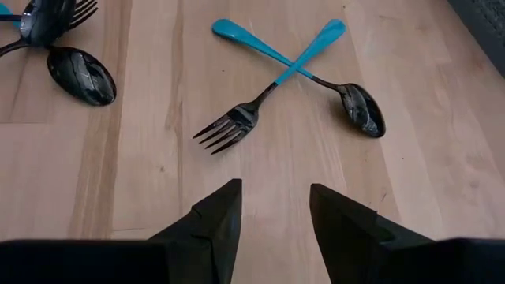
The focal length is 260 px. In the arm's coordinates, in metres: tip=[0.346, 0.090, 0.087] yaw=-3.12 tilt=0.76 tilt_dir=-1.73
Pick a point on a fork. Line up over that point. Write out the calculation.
Fork: pixel (233, 125)
Spot straight below the gripper: (247, 213)
Error right in the picture ≈ -0.013 m
Error up in the picture ≈ 0.069 m
Picture right, in the arm's axes = (cos(yaw), sin(yaw)) = (cos(-3.12), sin(-3.12)) = (-1.000, -0.022)
Picture up, in the arm's axes = (-sin(yaw), cos(yaw)) = (0.022, -1.000)
Move = error right * picture right + error up * picture up = -0.013 * (-1.000, -0.022) + 0.069 * (0.022, -1.000) = (0.015, -0.069) m
New position = tip + move = (0.346, 0.090) + (0.015, -0.069) = (0.361, 0.021) m
Length of the move = sqrt(0.015^2 + (-0.069)^2) = 0.071 m
Lined up to begin with (within 0.02 m)? 0.071 >= 0.02, so no
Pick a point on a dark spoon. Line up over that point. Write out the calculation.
Dark spoon: pixel (48, 14)
Spot straight below the gripper: (247, 213)
Error right in the picture ≈ -0.155 m
Error up in the picture ≈ 0.134 m
Picture right, in the arm's axes = (cos(yaw), sin(yaw)) = (cos(-3.12), sin(-3.12)) = (-1.000, -0.022)
Picture up, in the arm's axes = (-sin(yaw), cos(yaw)) = (0.022, -1.000)
Move = error right * picture right + error up * picture up = -0.155 * (-1.000, -0.022) + 0.134 * (0.022, -1.000) = (0.158, -0.131) m
New position = tip + move = (0.346, 0.090) + (0.158, -0.131) = (0.504, -0.041) m
Length of the move = sqrt(0.158^2 + (-0.131)^2) = 0.205 m
Lined up to begin with (within 0.02 m)? 0.205 >= 0.02, so no
